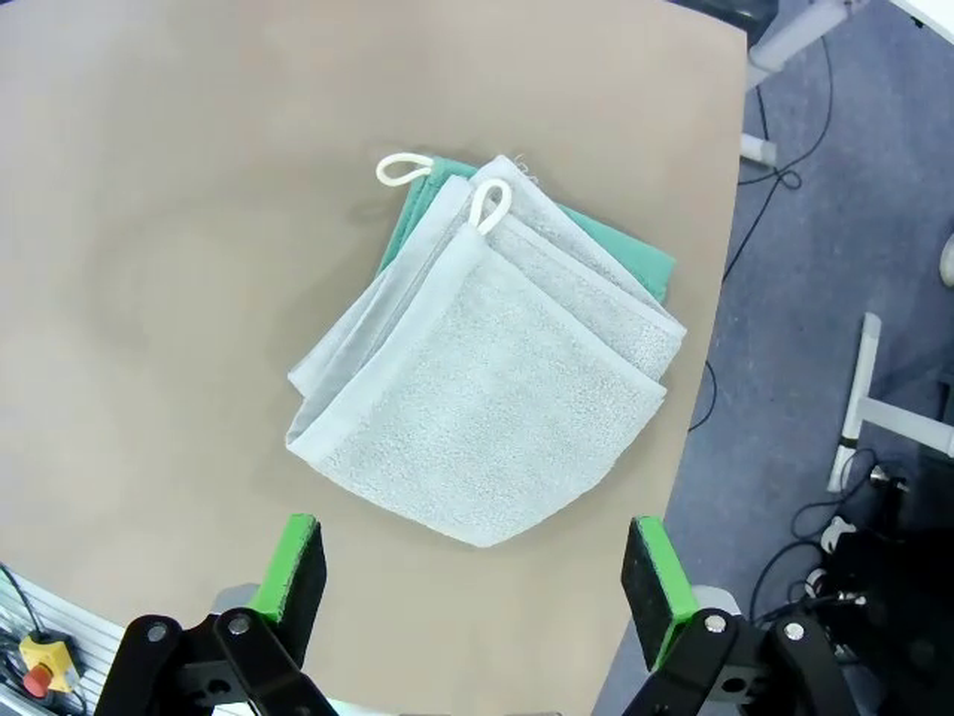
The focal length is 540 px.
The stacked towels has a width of 7 in.
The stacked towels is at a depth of 12 in.
